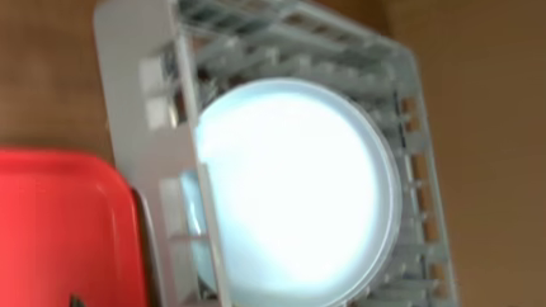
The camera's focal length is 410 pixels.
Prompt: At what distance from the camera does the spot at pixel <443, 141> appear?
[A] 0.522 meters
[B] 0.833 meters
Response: [B]

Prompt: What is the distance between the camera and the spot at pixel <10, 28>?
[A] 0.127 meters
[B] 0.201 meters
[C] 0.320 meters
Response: [C]

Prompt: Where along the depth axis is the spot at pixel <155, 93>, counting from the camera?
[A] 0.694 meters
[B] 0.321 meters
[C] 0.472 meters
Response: [B]

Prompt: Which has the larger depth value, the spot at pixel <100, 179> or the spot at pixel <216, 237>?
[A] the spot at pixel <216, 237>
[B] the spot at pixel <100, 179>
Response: [B]

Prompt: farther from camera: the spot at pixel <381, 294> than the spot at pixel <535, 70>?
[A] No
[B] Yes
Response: [A]

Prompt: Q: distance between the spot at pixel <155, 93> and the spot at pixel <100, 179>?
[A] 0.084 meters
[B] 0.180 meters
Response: [A]

